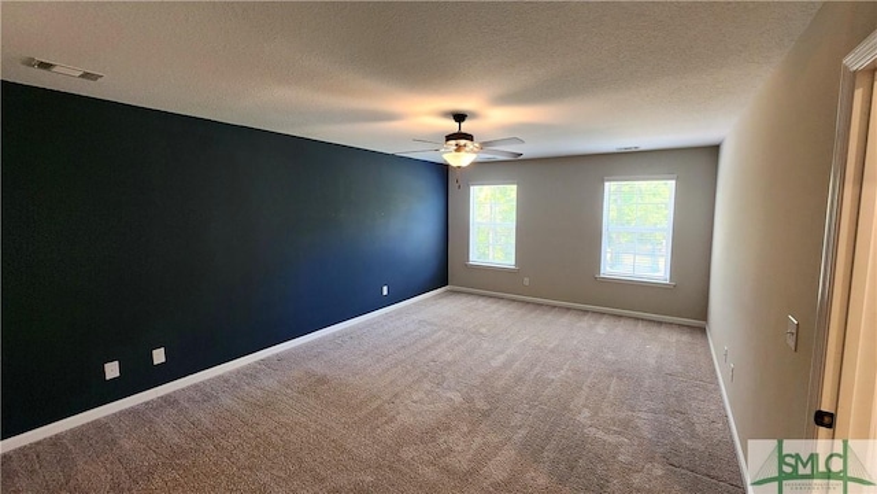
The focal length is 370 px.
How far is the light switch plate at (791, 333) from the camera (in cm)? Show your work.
Endpoints: (793, 316), (790, 349)
Real size ≈ 13.6 cm
Size in the image = √((793 - 790)² + (349 - 316)²) = 33 px
Distance from the camera = focal length · real size / size in the image = 370 · 13.6 / 33 = 152.5 cm
